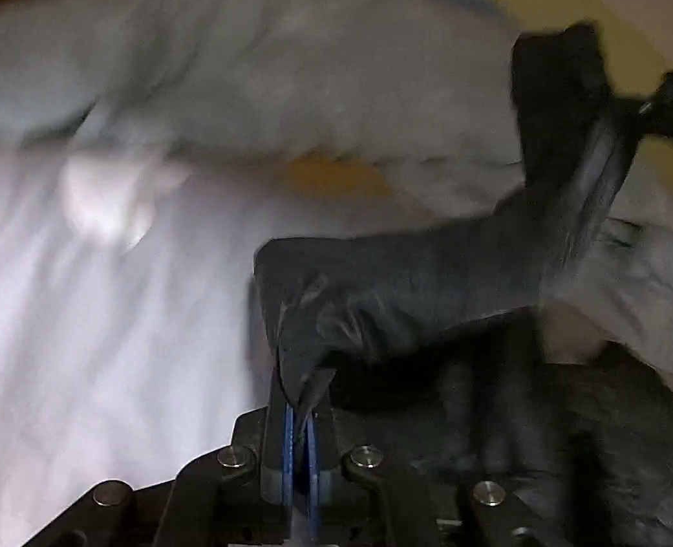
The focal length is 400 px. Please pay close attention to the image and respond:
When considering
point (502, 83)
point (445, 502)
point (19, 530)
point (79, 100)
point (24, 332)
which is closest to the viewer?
point (445, 502)

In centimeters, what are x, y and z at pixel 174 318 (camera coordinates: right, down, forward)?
(-9.4, 2.6, 21.7)

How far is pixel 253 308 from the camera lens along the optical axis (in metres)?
0.252

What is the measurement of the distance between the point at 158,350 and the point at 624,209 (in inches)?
31.41

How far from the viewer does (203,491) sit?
0.065m

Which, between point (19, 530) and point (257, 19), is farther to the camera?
point (257, 19)

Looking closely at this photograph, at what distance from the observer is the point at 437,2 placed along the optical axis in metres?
0.539

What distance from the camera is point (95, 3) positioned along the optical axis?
0.304 metres

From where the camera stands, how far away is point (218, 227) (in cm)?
29.6

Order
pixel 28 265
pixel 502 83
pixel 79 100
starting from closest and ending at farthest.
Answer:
pixel 28 265
pixel 79 100
pixel 502 83

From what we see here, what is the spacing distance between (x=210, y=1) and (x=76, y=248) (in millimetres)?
372

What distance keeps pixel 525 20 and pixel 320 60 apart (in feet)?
2.176

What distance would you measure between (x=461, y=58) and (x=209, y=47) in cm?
35.9

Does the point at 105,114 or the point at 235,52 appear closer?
the point at 105,114

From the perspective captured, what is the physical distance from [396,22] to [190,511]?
0.607 metres

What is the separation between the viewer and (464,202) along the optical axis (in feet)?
1.682

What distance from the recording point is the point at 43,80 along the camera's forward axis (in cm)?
26.3

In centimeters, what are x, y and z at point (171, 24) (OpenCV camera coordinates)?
(-18.3, -29.3, 36.9)

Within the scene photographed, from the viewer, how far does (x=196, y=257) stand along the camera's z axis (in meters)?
0.262

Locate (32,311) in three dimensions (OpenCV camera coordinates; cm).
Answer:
(-16.4, 2.1, 17.0)

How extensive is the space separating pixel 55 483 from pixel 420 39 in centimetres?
62.1

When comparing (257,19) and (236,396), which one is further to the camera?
(257,19)

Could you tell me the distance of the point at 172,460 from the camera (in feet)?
0.518
